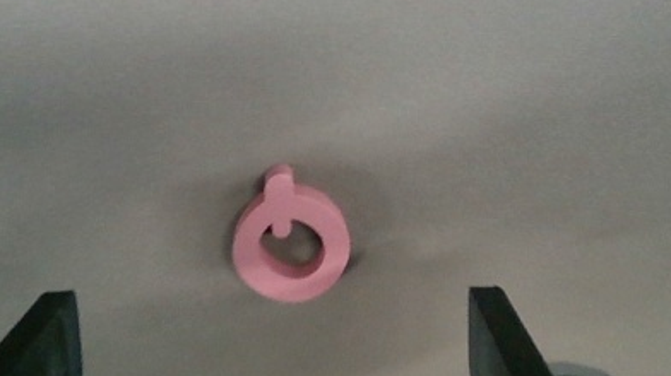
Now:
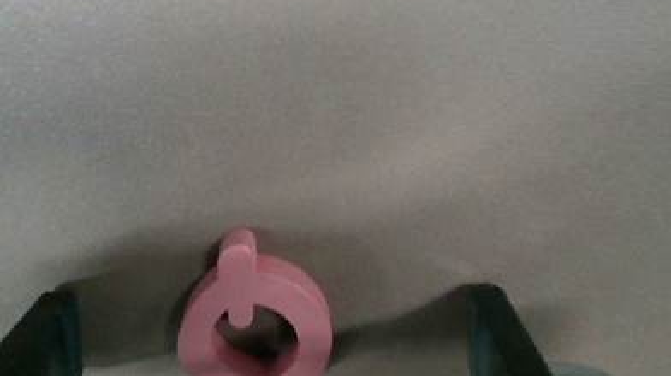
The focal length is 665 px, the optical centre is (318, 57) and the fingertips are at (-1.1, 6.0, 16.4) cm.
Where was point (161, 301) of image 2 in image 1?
[220, 219]
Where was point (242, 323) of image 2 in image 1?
[282, 234]
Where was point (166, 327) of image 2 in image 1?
[224, 238]
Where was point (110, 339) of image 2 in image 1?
[177, 249]
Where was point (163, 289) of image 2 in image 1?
[220, 209]
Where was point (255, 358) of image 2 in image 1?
[292, 259]
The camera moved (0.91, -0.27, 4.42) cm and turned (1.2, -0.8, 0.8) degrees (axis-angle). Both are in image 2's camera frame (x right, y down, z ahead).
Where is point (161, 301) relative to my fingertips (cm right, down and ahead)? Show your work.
Same point in image 1: (220, 219)
Lens distortion: small
With the camera's turn undone = (220, 219) rotated by (-1.2, 0.8, -0.8) degrees = (231, 235)
Parallax in x = 231 - 161 = 70 px
Pixels from centre = 231 - 318 = -87 px
Depth = (focal length * move right - pixels from centre * move ahead) / parallax = (665 * 0.91 - (-87) * 4.42) / 70 = (605.15 - (-384.54)) / 70 = 989.69 / 70 = 14.1 cm
Right of the camera = (x - centre x) * depth / focal length = (161 - 318) * 14.1 / 665 = -3.3 cm
Down from the camera = (y - centre y) * depth / focal length = (301 - 57) * 14.1 / 665 = 5.2 cm
Offset = (right, down, depth) - fingertips = (-3.3, 5.2, 14.1) - (-1.1, 6.0, 16.4) = (-2.2, -0.8, -2.3) cm
Is that point where the fingertips would close? maybe
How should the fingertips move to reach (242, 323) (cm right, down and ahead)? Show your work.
Same point in image 1: (282, 234)
Lens distortion: small
With the camera's turn undone = (282, 234) rotated by (-1.2, 0.8, -0.8) degrees = (294, 249)
Parallax in y = 249 - 323 = -74 px
Pixels from centre = 249 - 57 = 192 px
Depth = (focal length * move down - pixels from centre * move ahead) / parallax = (665 * (-0.27) - 192 * 4.42) / (-74) = (-179.55 - 848.64) / (-74) = -1028.19 / (-74) = 13.9 cm
Right of the camera = (x - centre x) * depth / focal length = (242 - 318) * 13.9 / 665 = -1.6 cm
Down from the camera = (y - centre y) * depth / focal length = (323 - 57) * 13.9 / 665 = 5.6 cm
Offset = (right, down, depth) - fingertips = (-1.6, 5.6, 13.9) - (-1.1, 6.0, 16.4) = (-0.5, -0.4, -2.5) cm
Is that point where the fingertips would close? yes
